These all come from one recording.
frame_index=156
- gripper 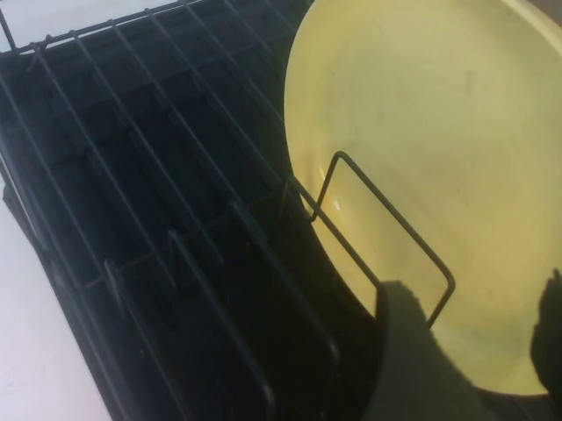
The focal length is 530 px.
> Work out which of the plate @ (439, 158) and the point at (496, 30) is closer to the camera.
The point at (496, 30)
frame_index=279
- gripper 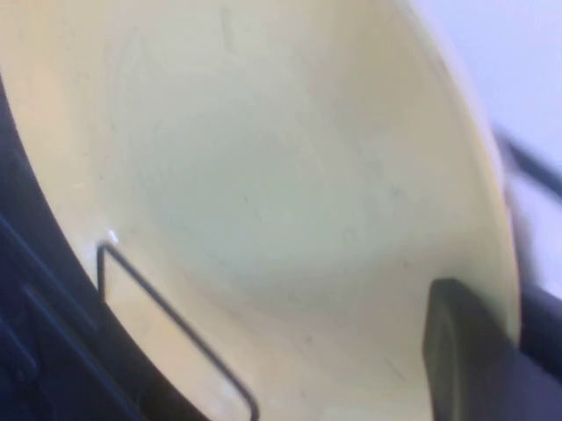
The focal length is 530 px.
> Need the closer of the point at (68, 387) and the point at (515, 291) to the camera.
The point at (515, 291)
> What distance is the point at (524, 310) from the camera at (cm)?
9.8 centimeters
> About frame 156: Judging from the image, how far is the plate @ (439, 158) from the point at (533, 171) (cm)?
4.4 centimeters
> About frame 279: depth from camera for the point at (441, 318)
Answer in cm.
11.0 centimeters
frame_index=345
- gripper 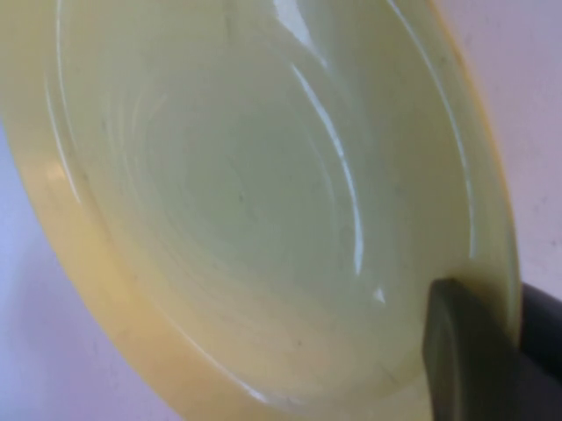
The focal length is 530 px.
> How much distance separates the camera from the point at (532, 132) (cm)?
19.1 centimeters
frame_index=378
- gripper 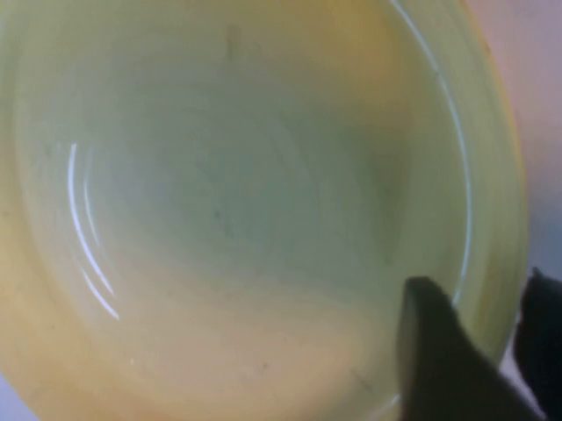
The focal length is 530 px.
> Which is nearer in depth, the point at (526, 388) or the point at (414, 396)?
The point at (414, 396)
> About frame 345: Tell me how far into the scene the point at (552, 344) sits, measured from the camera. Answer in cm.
8.8 centimeters
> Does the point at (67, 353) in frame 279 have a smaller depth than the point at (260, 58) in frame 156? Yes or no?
Yes
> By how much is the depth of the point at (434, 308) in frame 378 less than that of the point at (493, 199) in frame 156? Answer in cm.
11.2 centimeters
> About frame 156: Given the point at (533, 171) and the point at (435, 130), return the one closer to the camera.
The point at (533, 171)
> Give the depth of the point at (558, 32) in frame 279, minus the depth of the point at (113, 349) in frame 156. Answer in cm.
-8.4 centimeters
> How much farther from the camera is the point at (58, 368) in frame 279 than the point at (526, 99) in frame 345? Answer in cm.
5.6 centimeters
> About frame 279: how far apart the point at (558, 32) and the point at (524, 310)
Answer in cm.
13.5 centimeters
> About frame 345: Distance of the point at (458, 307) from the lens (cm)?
10.0 centimeters
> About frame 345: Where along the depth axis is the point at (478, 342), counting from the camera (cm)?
8.6 centimeters
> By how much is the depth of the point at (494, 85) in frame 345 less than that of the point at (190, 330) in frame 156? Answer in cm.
9.2 centimeters
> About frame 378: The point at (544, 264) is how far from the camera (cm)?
13.0 centimeters
